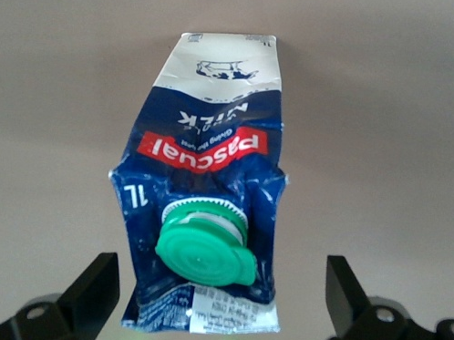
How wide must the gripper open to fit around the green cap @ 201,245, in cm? 2.9 cm
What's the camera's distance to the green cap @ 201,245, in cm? 11.1 cm
